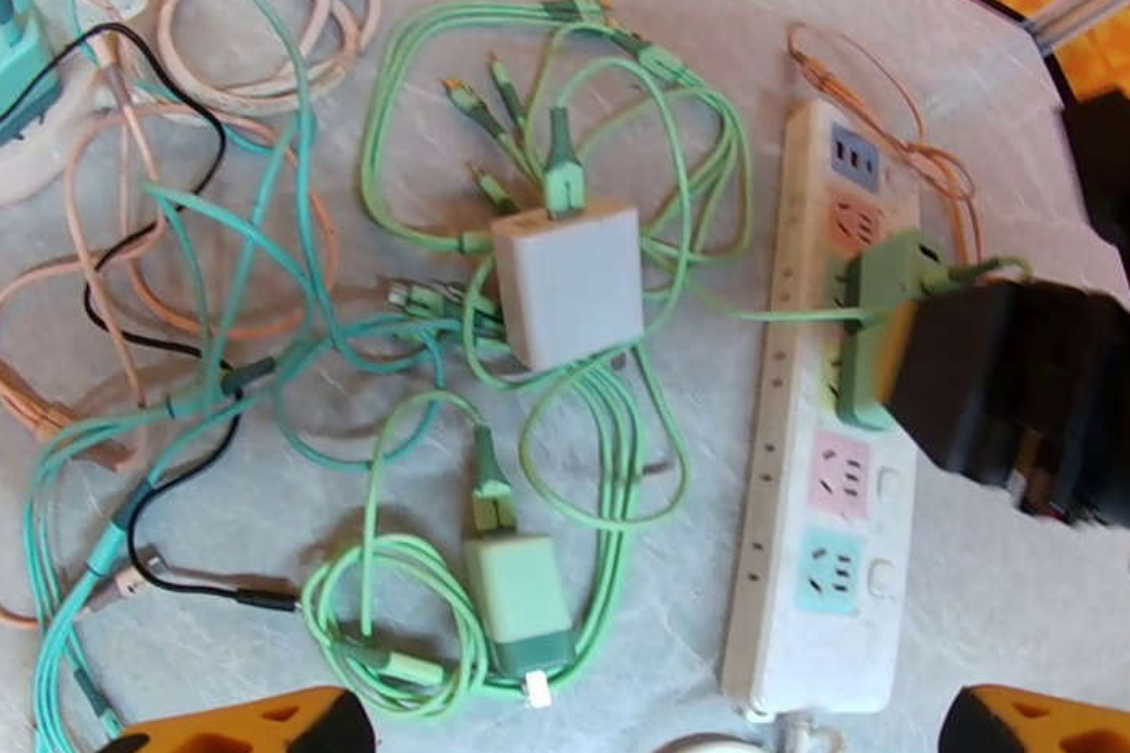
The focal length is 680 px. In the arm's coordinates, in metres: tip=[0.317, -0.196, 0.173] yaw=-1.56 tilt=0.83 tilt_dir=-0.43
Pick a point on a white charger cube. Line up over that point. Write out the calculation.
White charger cube: pixel (567, 284)
Where the gripper would land: (474, 628)
Offset right in the image ≈ 0.023 m
Offset up in the image ≈ 0.116 m
Image right, in the arm's axes = (cos(yaw), sin(yaw)) = (cos(-1.56), sin(-1.56)) = (0.011, -1.000)
Image up, in the arm's axes = (-sin(yaw), cos(yaw)) = (1.000, 0.011)
Move = offset right × image right + offset up × image up = 0.023 × (0.011, -1.000) + 0.116 × (1.000, 0.011) = (0.116, -0.022) m
Target = tip + move = (0.317, -0.196) + (0.116, -0.022) = (0.433, -0.218) m
Distance to move = √(0.116² + (-0.022)²) = 0.118 m
Already lined up (within 0.02 m)? 0.118 ≥ 0.02, so no
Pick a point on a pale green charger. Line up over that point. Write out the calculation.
Pale green charger: pixel (519, 598)
Where the gripper would land: (474, 628)
Offset right in the image ≈ 0.011 m
Offset up in the image ≈ 0.011 m
Image right, in the arm's axes = (cos(yaw), sin(yaw)) = (cos(-1.56), sin(-1.56)) = (0.011, -1.000)
Image up, in the arm's axes = (-sin(yaw), cos(yaw)) = (1.000, 0.011)
Move = offset right × image right + offset up × image up = 0.011 × (0.011, -1.000) + 0.011 × (1.000, 0.011) = (0.011, -0.011) m
Target = tip + move = (0.317, -0.196) + (0.011, -0.011) = (0.328, -0.207) m
Distance to move = √(0.011² + (-0.011)²) = 0.016 m
Already lined up (within 0.02 m)? 0.016 < 0.02, so yes
